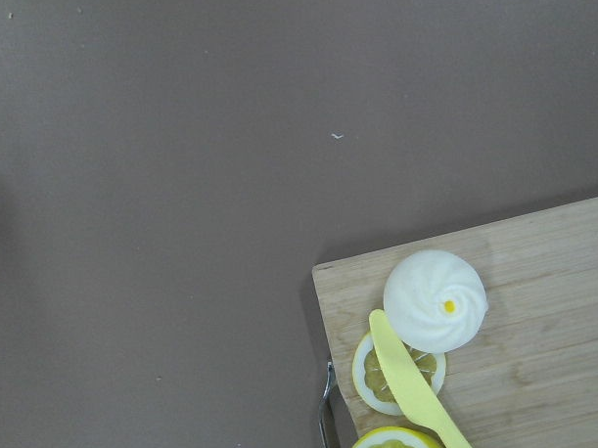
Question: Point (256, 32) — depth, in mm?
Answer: 304 millimeters

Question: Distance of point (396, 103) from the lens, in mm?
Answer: 303 millimeters

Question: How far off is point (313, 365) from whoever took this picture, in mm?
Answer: 304 millimeters

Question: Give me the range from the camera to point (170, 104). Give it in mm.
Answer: 305 millimeters

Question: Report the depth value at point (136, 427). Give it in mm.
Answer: 306 millimeters

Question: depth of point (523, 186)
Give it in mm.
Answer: 302 millimeters

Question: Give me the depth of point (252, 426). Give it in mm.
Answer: 305 millimeters

